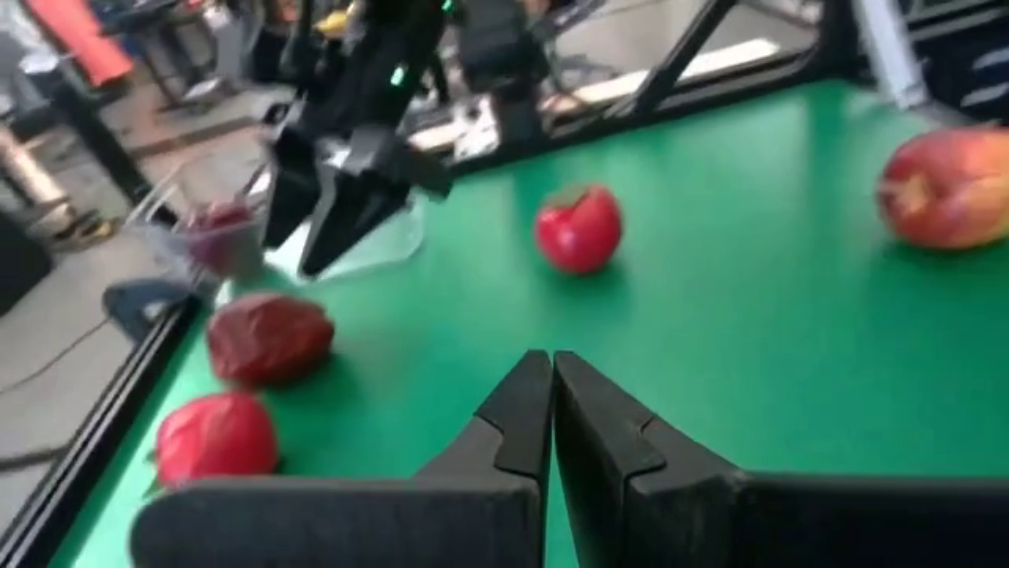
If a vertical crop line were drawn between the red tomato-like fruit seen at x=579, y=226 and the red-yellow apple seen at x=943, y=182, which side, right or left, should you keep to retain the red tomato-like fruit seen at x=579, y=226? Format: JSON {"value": "left"}
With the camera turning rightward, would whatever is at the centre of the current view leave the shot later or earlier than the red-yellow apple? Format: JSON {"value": "earlier"}
